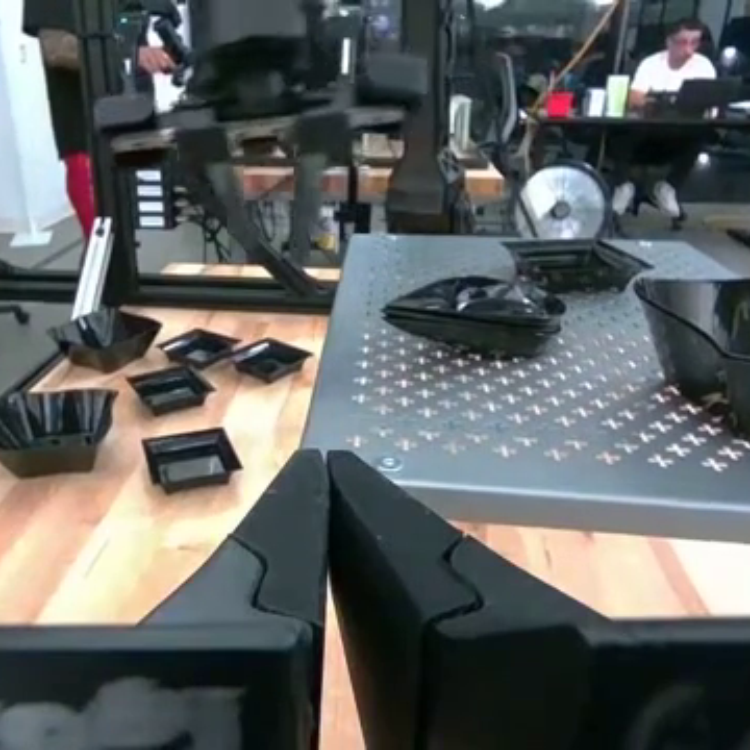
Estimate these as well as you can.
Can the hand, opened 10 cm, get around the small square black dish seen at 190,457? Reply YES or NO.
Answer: YES
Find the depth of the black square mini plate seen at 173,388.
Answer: 58.5 cm
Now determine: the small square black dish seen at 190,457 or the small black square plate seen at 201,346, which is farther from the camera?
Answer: the small black square plate
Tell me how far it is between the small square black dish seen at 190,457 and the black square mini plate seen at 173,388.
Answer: 11.7 cm
